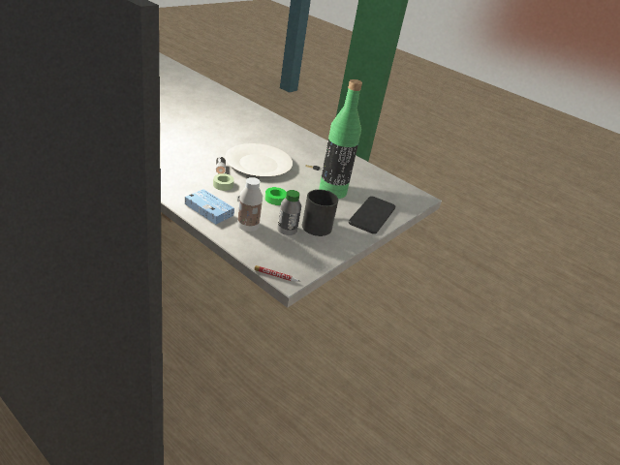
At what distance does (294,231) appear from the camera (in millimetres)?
1208

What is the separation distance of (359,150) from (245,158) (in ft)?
4.85

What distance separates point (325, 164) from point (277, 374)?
0.97m

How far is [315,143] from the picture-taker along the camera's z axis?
5.309 ft

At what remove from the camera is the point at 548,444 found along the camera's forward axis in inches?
75.38

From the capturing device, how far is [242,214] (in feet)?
3.86

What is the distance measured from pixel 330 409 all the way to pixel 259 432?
0.905 feet

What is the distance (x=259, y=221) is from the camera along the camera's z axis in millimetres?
1202

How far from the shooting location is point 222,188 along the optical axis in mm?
1317

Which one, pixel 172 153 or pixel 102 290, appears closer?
pixel 102 290

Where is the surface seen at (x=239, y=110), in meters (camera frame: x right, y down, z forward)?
(-0.231, -0.399, 1.730)

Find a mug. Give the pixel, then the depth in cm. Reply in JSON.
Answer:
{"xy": [318, 214], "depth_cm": 119.1}

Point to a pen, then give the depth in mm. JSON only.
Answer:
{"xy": [275, 273], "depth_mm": 1079}

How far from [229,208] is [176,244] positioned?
1.37 metres

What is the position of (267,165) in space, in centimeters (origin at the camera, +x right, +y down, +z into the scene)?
(-11.6, -18.6, 145.5)

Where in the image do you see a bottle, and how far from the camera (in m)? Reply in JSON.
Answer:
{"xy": [250, 205], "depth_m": 1.158}

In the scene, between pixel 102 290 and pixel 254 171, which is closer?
pixel 102 290

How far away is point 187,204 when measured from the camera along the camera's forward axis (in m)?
1.24

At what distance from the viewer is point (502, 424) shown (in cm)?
195.2

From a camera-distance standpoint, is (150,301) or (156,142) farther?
(150,301)
